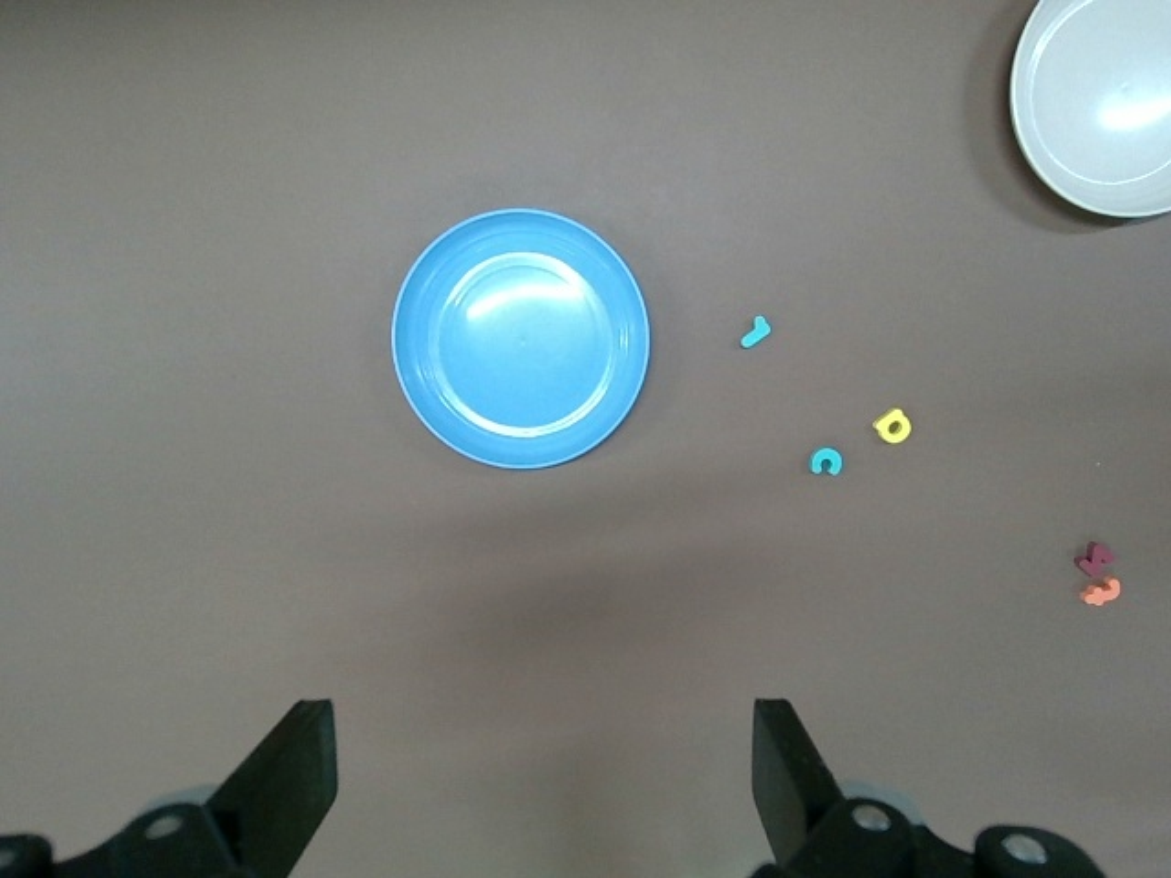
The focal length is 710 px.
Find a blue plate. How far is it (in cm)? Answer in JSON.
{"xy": [518, 328], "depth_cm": 56.0}
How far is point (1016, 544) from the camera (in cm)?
59.6
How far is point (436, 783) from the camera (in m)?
0.62
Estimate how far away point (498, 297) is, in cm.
55.6
